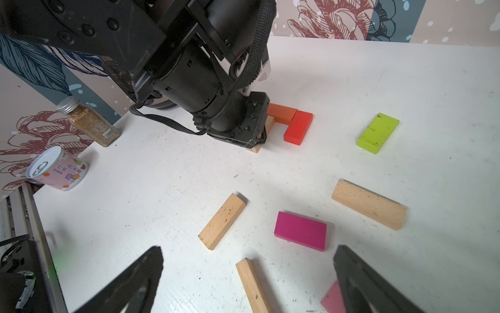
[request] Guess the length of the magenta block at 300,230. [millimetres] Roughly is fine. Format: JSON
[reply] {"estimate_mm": 61}
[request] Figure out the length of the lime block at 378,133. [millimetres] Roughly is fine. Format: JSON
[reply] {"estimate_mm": 64}
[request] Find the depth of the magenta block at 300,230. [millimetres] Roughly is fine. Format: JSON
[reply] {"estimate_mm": 219}
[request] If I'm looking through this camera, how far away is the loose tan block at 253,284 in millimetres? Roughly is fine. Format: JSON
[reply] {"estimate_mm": 193}
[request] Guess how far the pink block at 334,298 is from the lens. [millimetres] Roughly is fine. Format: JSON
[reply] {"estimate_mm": 177}
